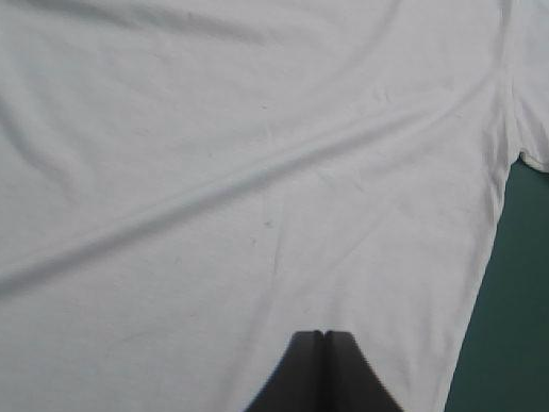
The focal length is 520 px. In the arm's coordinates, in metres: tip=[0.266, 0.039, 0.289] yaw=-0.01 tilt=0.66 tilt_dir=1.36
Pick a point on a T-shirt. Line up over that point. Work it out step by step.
T-shirt: pixel (217, 178)
Where the gripper would land: (262, 375)
Offset right in the image ~ -0.036 m
Offset up in the image ~ 0.127 m
Image right, in the arm's axes = (cos(yaw), sin(yaw)) = (cos(-0.01), sin(-0.01)) = (1.000, -0.010)
Image up, in the arm's axes = (-sin(yaw), cos(yaw)) = (0.010, 1.000)
Move = offset right * image right + offset up * image up = -0.036 * (1.000, -0.010) + 0.127 * (0.010, 1.000) = (-0.035, 0.127) m
Target = tip + move = (0.266, 0.039) + (-0.035, 0.127) = (0.231, 0.166) m
Length of the move = sqrt((-0.035)**2 + 0.127**2) = 0.132 m
Already lined up (within 0.02 m)? 0.132 >= 0.02, so no
